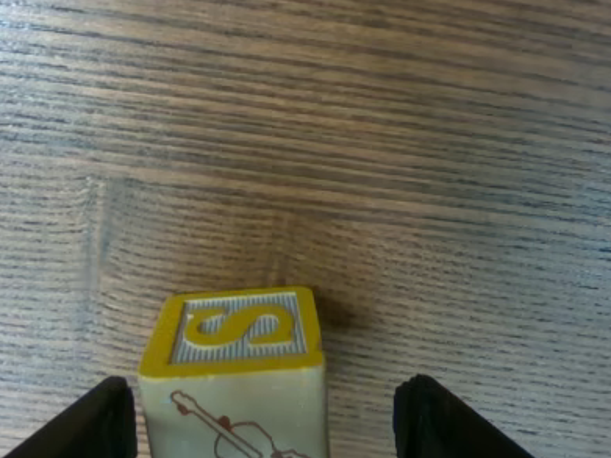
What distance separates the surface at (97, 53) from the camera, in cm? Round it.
approx. 9 centimeters

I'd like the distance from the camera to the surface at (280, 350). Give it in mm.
approx. 82 millimeters

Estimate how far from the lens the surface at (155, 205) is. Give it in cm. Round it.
approx. 10 centimeters

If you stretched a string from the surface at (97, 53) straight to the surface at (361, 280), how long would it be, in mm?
approx. 68 millimeters

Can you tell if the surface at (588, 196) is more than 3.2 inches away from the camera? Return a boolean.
true

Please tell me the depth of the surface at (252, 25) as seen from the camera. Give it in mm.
approx. 90 millimeters

